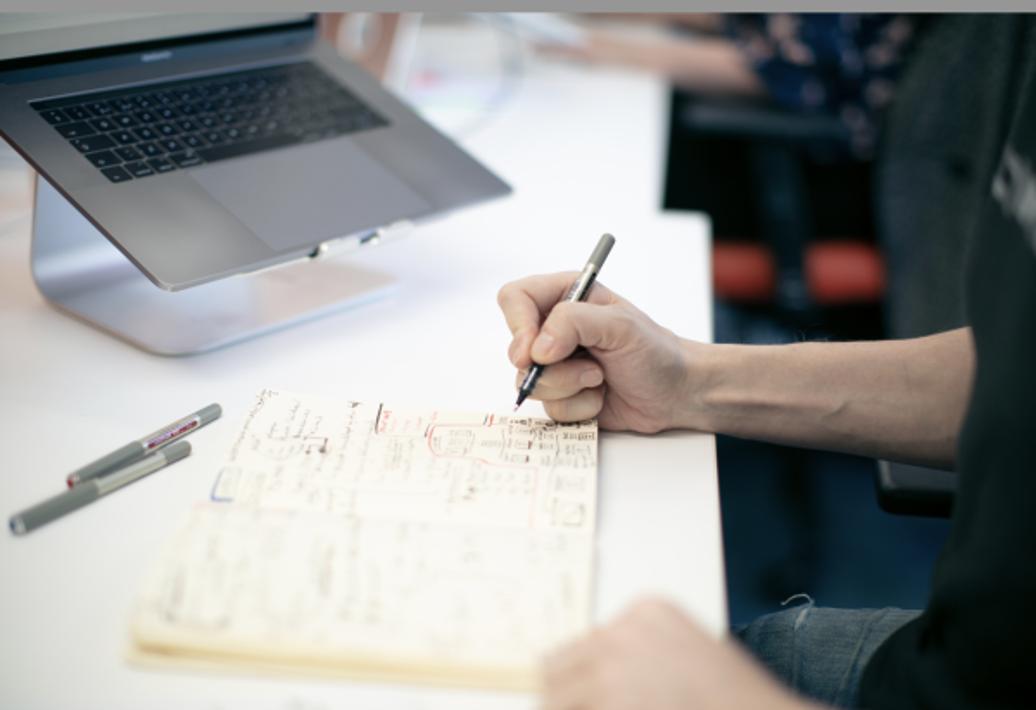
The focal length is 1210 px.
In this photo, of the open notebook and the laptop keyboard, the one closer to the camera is the open notebook.
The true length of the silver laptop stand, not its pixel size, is 10.9 inches.
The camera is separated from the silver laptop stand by 36.5 inches.
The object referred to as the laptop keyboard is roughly 9.7 inches long.
